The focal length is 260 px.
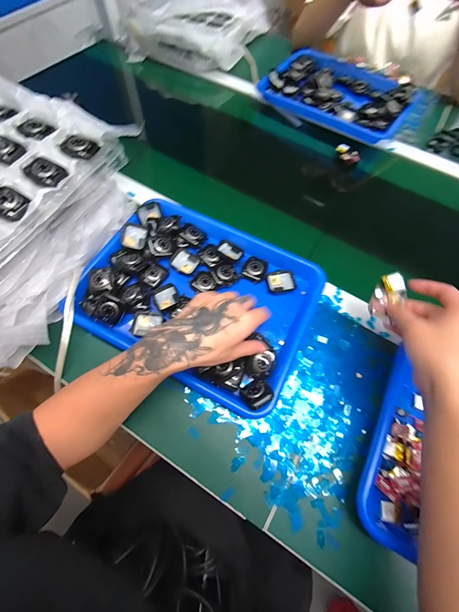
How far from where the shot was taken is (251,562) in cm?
38.2

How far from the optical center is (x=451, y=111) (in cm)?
65.2

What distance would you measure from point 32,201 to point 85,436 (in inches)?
10.75

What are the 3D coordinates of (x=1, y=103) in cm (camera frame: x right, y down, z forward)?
(-32.2, -28.6, 36.7)

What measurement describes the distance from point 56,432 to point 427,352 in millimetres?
393

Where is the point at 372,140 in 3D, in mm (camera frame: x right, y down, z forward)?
(305, -354, 554)

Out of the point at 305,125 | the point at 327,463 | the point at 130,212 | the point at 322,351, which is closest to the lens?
the point at 327,463

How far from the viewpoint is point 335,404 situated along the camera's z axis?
351 millimetres

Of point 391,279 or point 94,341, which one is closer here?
point 391,279

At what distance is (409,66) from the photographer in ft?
2.32

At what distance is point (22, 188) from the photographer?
0.31m

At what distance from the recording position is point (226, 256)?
1.393ft

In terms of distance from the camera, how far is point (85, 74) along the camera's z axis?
2.451ft

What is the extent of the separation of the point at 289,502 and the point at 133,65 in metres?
1.04

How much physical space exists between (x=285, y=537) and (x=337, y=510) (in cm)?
6.9

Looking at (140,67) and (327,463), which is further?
(140,67)

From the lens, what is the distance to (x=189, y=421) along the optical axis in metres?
0.34

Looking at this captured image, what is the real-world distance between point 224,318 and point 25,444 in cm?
24.7

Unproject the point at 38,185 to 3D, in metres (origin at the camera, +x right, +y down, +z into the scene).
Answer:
(-0.229, -0.144, 0.311)

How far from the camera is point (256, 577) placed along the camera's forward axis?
375 millimetres

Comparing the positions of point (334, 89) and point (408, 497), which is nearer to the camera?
point (408, 497)

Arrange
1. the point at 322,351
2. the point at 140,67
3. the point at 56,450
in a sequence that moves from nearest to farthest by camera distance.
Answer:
the point at 56,450 < the point at 322,351 < the point at 140,67

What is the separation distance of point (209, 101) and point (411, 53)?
0.54 m
